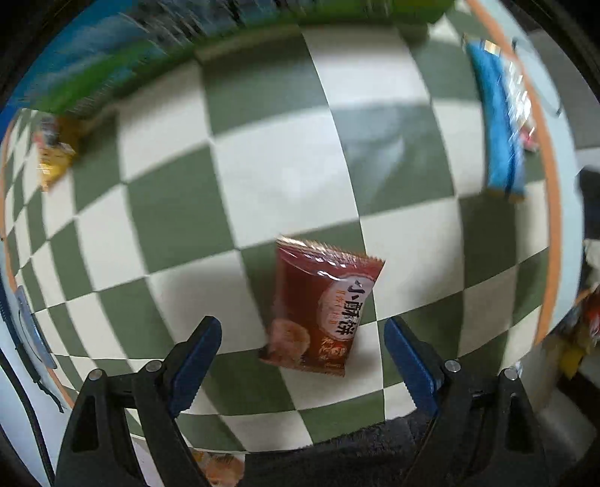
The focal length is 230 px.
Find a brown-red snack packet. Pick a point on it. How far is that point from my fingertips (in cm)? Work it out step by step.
Where the fingertips would meet: pixel (301, 314), depth ~ 13.1 cm
Brown-red snack packet: pixel (323, 284), depth ~ 12.9 cm
Forward = object depth - fingertip depth = 12.9 - 13.1 = -0.2 cm
Right of the fingertips ~ 1.3 cm
Down from the fingertips ~ -1.8 cm
Total distance = sqrt(forward**2 + right**2 + down**2) = sqrt((-0.2)**2 + 1.3**2 + (-1.8)**2) = 2.2 cm
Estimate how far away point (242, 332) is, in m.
0.14
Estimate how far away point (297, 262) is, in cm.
12.6
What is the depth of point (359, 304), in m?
0.13
